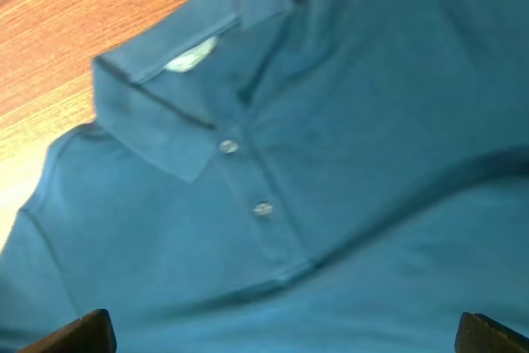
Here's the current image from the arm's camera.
The sleeve near (23, 307) sits, compared with the shirt near (348, 182), to the left in the photo.
The vertical direction in the picture that takes the sleeve near (23, 307) to the shirt near (348, 182) is up.
